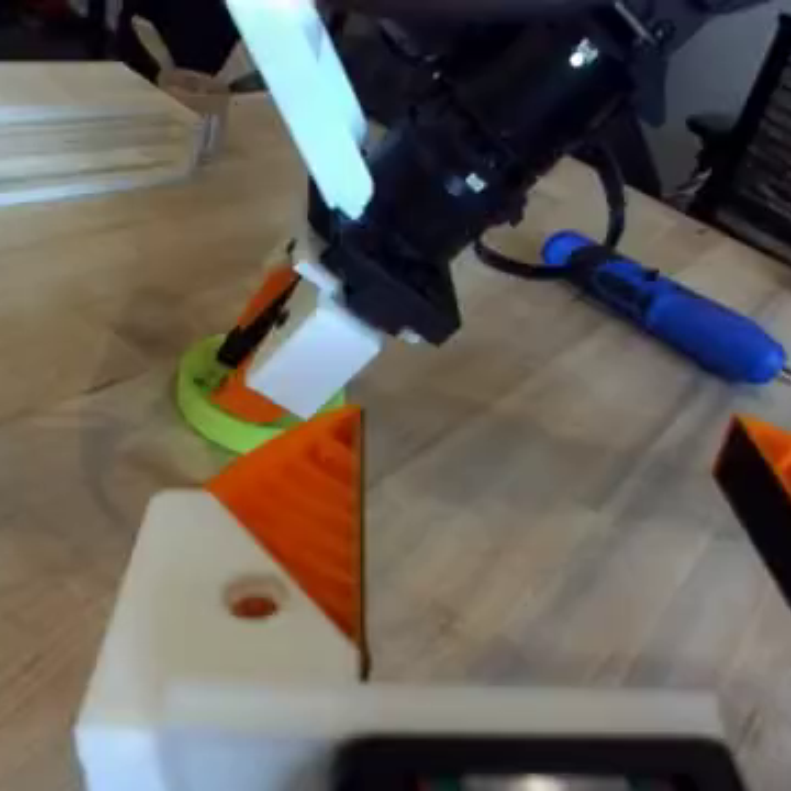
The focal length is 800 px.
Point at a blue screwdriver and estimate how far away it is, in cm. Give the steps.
Location: (680, 317)
Opposite edges: (661, 339), (686, 290)
Apparent size = √((686 − 661)² + (339 − 290)²) = 55 px
Physical size ≈ 4.2 cm
Depth = focal length × physical size / apparent size = 800 × 4.2 / 55 = 61.1 cm
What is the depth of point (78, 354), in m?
0.439
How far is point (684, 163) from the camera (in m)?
2.165
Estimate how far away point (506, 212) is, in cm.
33.7
